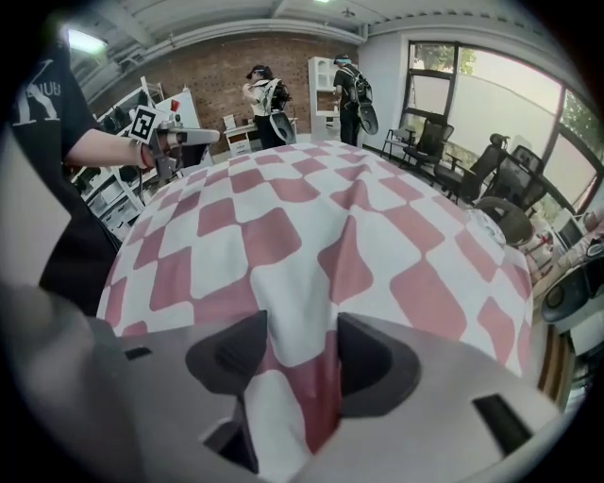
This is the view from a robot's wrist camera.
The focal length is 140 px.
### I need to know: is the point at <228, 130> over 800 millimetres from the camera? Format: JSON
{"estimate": true}

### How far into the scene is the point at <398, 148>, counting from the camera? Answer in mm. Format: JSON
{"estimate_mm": 2291}

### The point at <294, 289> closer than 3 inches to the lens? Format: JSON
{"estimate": false}

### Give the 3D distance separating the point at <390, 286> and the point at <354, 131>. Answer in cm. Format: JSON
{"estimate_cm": 262}

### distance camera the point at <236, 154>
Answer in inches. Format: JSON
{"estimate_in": 79}

